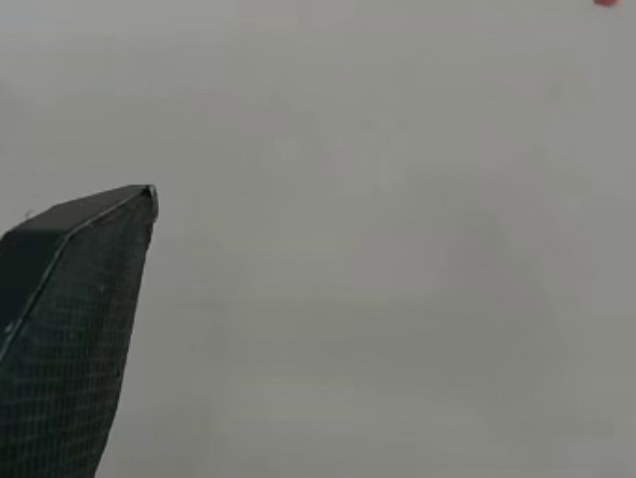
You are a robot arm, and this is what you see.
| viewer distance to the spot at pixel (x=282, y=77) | 182mm |
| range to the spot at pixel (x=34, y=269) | 70mm |
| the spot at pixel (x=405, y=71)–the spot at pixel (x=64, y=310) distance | 128mm |
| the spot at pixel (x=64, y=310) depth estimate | 72mm |
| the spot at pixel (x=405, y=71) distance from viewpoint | 181mm |
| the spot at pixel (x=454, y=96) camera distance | 177mm |
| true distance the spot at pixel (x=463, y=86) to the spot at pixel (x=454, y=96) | 4mm |
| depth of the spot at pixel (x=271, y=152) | 171mm |
